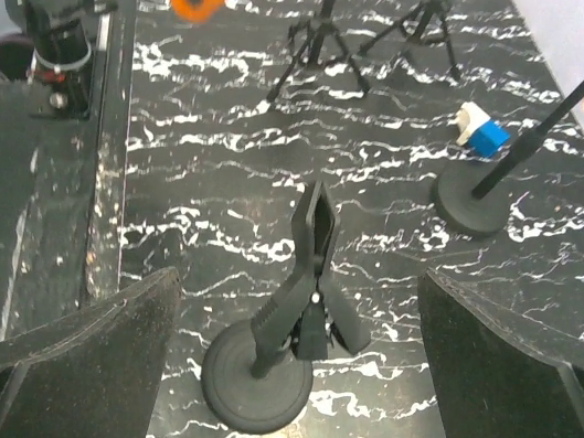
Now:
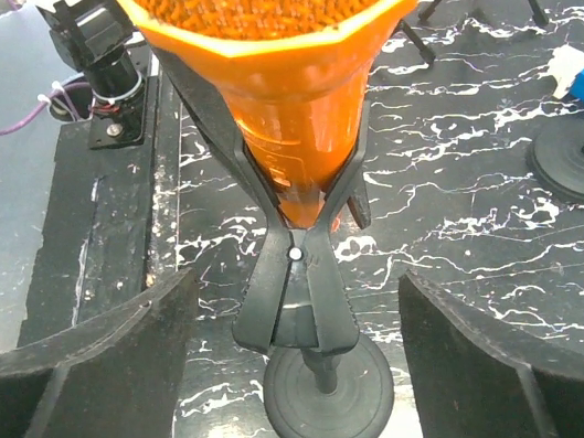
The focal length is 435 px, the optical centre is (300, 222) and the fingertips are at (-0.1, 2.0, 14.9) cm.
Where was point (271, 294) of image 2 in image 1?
[288, 321]
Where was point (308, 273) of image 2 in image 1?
[326, 312]
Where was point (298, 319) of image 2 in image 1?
[314, 341]
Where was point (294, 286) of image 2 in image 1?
[311, 319]
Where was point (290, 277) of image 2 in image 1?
[308, 313]
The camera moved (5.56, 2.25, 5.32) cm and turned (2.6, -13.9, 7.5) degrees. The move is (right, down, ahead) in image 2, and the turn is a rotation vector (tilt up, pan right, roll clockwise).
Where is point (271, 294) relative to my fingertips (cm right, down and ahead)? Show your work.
In image 1: (288, 321)
Lens distortion: small
With the camera's turn undone = (288, 321) rotated by (-2.6, 13.9, -7.5) degrees = (410, 339)
Parallax in x = 410 − 271 = 139 px
Pixels from centre = 410 − 300 = 110 px
Depth = (focal length × move right − pixels from centre × move ahead) ÷ parallax = (435 × 5.56 − 110 × 5.32) ÷ 139 = (2418.6 − 585.2) ÷ 139 = 1833.4 ÷ 139 = 13.2 cm
Right of the camera = (x − centre x) × depth ÷ focal length = (271 − 300) × 13.2 ÷ 435 = -0.9 cm
Down from the camera = (y − centre y) × depth ÷ focal length = (294 − 222) × 13.2 ÷ 435 = 2.2 cm
From the fingertips = (right, down, depth) − fingertips = (-0.9, 2.2, 13.2) − (-0.1, 2.0, 14.9) = (-0.8, 0.2, -1.7) cm
Between the fingers? maybe
